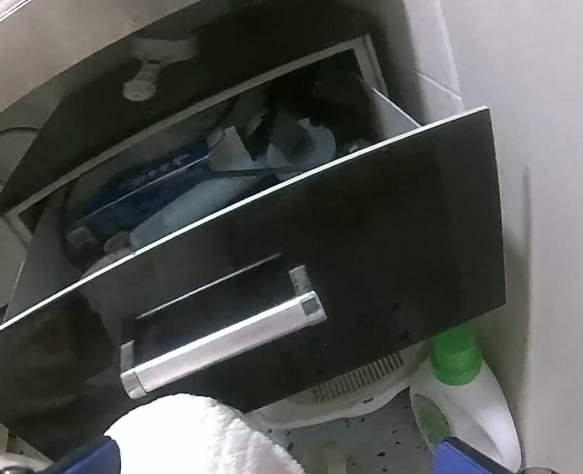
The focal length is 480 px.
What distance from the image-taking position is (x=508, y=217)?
15.13 inches

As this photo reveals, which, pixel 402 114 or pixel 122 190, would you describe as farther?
pixel 122 190

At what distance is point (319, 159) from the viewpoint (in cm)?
53.8

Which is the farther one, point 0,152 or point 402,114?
point 0,152

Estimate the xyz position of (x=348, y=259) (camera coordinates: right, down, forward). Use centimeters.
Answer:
(3.8, 1.5, 33.2)

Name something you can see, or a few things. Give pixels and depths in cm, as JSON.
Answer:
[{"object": "open black drawer", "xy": [348, 243], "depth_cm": 32.4}, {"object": "blue box", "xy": [150, 185], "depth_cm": 56.1}, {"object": "green-capped white bottle", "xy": [466, 395], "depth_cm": 52.9}]

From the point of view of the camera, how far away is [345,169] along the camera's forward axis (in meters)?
0.293

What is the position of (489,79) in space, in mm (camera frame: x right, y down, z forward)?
(141, -119, 322)

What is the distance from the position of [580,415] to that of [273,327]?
28.1 centimetres

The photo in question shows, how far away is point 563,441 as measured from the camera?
0.396 m

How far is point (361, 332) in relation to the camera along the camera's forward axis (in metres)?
0.373

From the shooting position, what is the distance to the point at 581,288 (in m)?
0.301

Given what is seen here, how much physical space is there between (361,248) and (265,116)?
0.260 metres

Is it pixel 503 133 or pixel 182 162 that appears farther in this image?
pixel 182 162

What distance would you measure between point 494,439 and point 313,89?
450 millimetres

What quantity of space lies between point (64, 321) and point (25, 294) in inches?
6.91

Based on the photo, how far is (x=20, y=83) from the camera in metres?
0.355

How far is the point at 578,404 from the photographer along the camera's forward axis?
349mm
